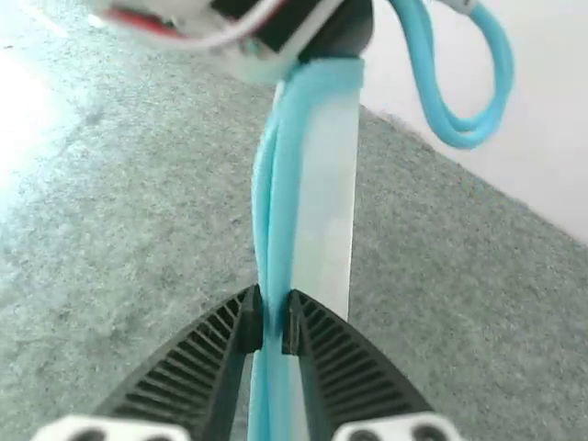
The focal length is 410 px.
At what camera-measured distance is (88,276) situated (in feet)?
0.942

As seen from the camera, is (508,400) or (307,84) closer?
(307,84)

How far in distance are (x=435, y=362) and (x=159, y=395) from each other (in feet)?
0.839

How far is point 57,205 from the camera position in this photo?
1.029ft

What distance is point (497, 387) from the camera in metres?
0.297

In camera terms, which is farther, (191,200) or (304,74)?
(191,200)

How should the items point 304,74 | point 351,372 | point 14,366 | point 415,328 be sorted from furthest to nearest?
point 415,328, point 14,366, point 304,74, point 351,372

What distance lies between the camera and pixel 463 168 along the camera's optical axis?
41.9cm

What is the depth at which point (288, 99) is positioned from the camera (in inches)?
5.46

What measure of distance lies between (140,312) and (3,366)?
0.081 m

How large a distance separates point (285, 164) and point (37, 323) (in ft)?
0.723

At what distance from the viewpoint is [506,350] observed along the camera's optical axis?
1.033 feet

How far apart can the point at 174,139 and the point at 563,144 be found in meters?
0.352

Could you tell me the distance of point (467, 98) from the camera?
402 mm

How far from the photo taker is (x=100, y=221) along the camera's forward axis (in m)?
0.312

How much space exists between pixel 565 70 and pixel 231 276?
1.049 feet

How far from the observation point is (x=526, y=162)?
15.94 inches

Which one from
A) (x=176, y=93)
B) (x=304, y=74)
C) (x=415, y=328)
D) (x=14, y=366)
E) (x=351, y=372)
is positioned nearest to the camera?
(x=351, y=372)

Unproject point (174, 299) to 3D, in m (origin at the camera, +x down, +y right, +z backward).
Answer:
(0.054, -0.089, -0.289)

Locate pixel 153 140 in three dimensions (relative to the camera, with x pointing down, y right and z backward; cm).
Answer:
(-7.1, -13.0, -36.5)

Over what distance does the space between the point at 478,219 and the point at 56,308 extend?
1.136 ft

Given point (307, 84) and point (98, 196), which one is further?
point (98, 196)

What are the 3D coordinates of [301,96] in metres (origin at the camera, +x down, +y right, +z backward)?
(-0.042, 0.000, -0.140)
